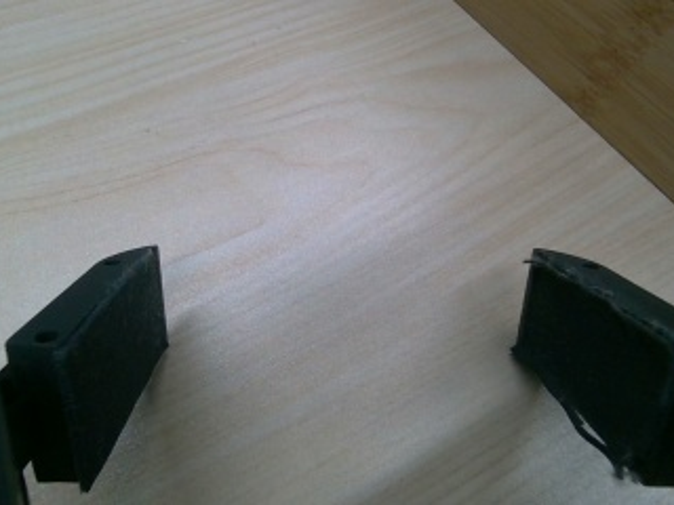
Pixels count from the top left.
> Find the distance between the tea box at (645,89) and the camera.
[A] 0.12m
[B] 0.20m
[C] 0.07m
[A] 0.12m
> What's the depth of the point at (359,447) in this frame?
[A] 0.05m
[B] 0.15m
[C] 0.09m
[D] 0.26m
[C] 0.09m
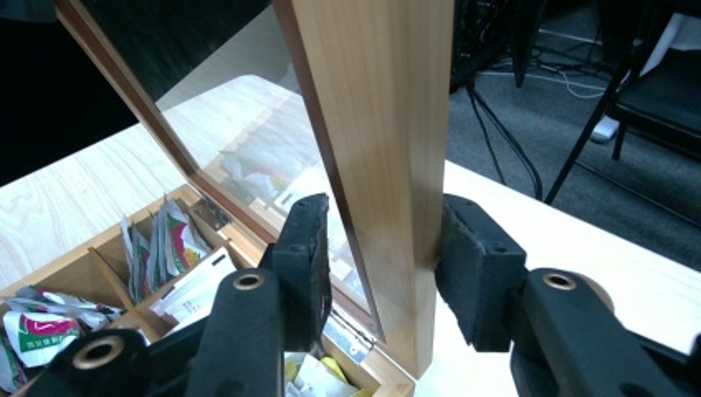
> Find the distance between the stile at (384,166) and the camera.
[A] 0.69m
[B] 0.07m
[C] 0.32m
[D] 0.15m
[B] 0.07m
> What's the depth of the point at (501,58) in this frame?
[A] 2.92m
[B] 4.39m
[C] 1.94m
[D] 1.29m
[C] 1.94m
